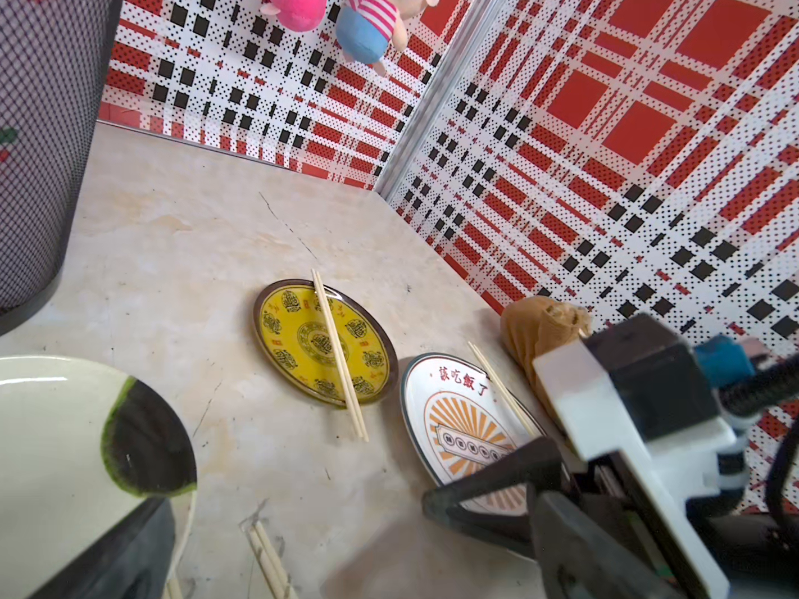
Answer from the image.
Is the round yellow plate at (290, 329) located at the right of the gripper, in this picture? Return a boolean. false
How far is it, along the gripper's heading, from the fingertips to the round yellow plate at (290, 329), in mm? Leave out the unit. 248
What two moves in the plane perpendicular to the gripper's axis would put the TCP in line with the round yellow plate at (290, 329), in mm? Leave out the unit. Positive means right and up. -57, -97
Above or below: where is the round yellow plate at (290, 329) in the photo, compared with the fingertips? above
